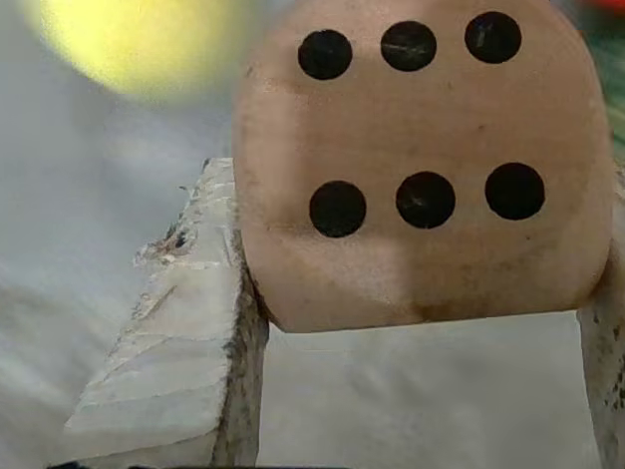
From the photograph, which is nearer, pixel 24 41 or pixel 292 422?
pixel 24 41

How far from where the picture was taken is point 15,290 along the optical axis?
340mm

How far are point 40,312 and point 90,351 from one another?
0.109 ft

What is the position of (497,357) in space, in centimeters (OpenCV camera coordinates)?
(9.7, 6.5, 33.4)

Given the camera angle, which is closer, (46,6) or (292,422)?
(46,6)

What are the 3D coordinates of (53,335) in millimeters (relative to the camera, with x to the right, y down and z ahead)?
(-137, 53, 354)

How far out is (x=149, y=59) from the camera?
0.215 metres

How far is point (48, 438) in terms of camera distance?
39.4 cm

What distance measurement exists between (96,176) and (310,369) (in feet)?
0.485

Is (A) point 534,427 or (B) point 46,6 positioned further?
(A) point 534,427

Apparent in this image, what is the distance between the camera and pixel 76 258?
1.071ft

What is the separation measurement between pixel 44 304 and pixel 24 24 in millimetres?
145

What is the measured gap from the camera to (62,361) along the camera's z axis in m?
0.362

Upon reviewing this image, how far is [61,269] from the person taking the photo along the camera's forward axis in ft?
1.084

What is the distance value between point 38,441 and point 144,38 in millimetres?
285

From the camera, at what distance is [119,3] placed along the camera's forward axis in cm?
20.2

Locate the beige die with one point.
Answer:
[423, 149]

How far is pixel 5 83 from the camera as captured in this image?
28.2 cm
